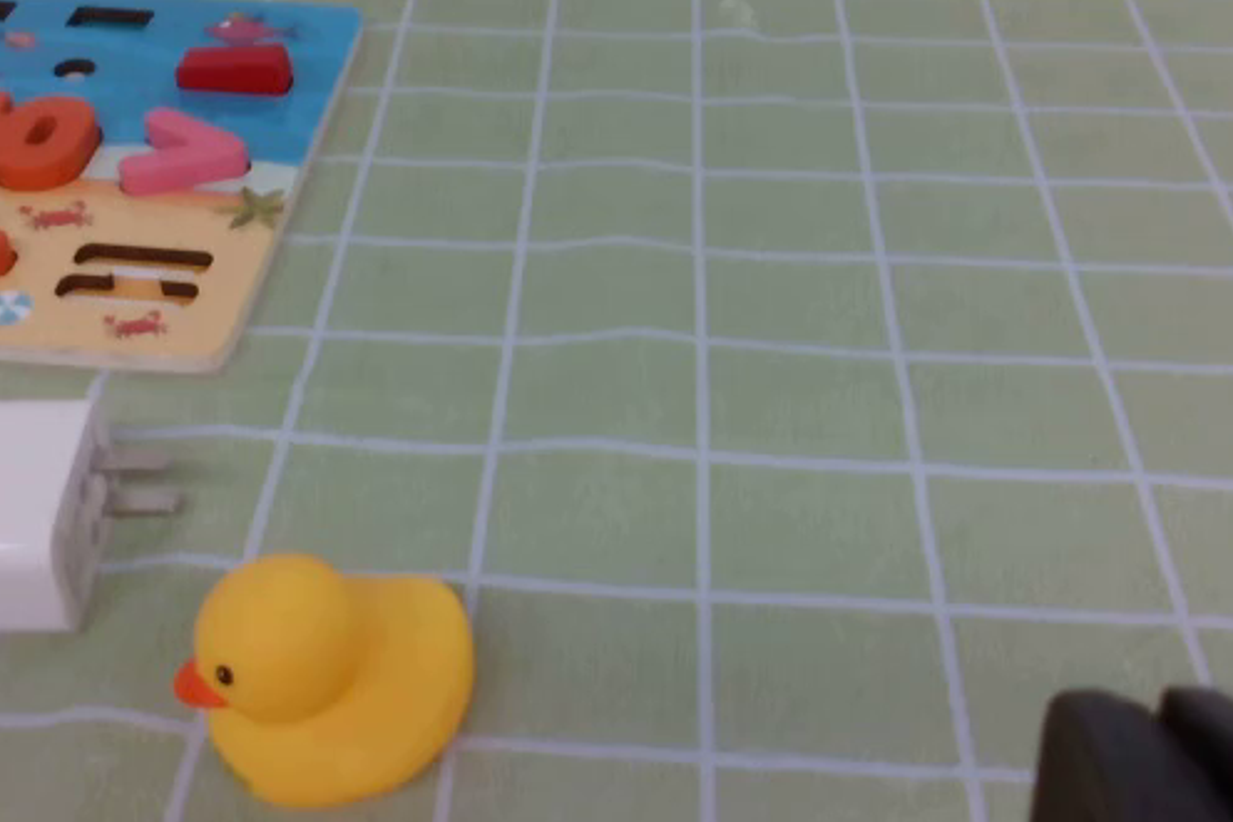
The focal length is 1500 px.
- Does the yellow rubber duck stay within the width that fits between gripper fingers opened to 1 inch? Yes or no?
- no
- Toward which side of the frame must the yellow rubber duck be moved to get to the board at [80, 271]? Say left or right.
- left
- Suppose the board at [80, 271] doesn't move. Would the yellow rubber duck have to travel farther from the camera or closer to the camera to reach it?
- farther
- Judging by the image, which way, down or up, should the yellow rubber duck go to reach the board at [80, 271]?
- up
